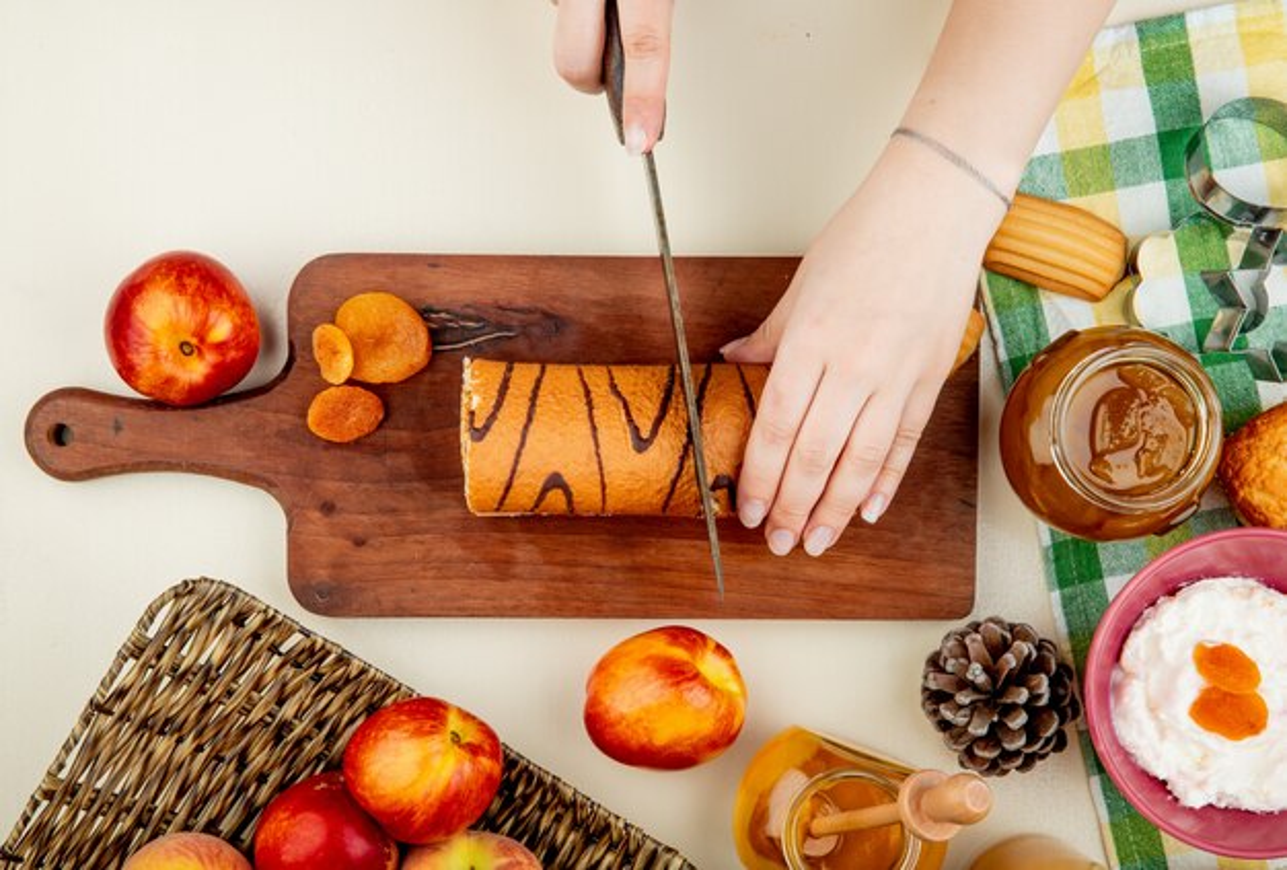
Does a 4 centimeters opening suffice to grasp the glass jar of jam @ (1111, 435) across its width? no
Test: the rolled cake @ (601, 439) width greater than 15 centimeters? no
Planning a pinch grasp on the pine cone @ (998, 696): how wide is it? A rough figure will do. 7 centimeters
